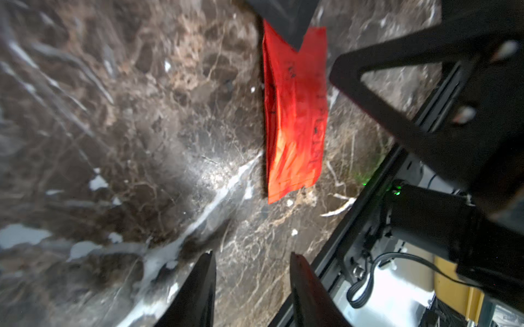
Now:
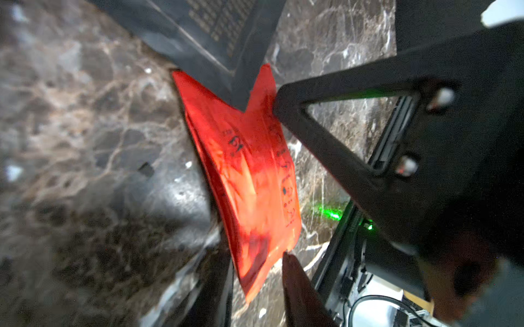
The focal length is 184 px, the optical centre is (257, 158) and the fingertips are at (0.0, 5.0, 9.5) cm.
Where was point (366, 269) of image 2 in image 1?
[391, 234]
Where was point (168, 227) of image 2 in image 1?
[237, 131]
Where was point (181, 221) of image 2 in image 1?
[245, 130]
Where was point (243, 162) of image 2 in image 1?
[292, 88]
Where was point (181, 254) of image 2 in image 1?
[243, 155]
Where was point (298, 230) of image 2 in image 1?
[318, 173]
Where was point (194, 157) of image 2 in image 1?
[257, 84]
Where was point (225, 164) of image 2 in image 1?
[281, 83]
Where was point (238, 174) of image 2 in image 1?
[288, 95]
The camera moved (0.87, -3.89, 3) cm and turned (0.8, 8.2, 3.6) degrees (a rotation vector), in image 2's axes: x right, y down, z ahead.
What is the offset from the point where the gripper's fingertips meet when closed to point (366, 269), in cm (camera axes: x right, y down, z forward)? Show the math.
Match in image 1: (391, 234)
Lens distortion: small
Corrected for the turn = (391, 234) rotated by (-0.8, -8.2, -3.6) degrees = (359, 223)
Parallax in y = 223 − 269 = -46 px
Pixels from centre = 223 − 158 = 65 px
Depth = (focal length × move down − pixels from centre × move ahead) / parallax = (184 × (-3.89) − 65 × 3) / (-46) = (-715.76 − 195) / (-46) = -910.76 / (-46) = 19.8 cm
Right of the camera ≈ 11.8 cm
Down from the camera ≈ 11.2 cm
From the fingertips = (right, down, depth) − fingertips = (11.8, 11.2, 19.8) − (0.0, 5.0, 9.5) = (11.8, 6.2, 10.3) cm
Would closing now pinch that exact spot? no
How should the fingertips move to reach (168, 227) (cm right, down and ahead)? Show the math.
Match in image 1: (237, 131)
Lens distortion: small
Corrected for the turn = (237, 131) rotated by (-0.8, -8.2, -3.6) degrees = (208, 135)
Parallax in y = 135 − 227 = -92 px
Pixels from centre = 135 − 158 = -23 px
Depth = (focal length × move down − pixels from centre × move ahead) / parallax = (184 × (-3.89) − (-23) × 3) / (-92) = (-715.76 − (-69)) / (-92) = -646.76 / (-92) = 7.0 cm
Right of the camera = (x − centre x) × depth / focal length = (168 − 257) × 7.0 / 184 = -3.4 cm
Down from the camera = (y − centre y) × depth / focal length = (227 − 158) × 7.0 / 184 = 2.6 cm
From the fingertips = (right, down, depth) − fingertips = (-3.4, 2.6, 7.0) − (0.0, 5.0, 9.5) = (-3.4, -2.4, -2.5) cm
Would closing now pinch that exact spot? no
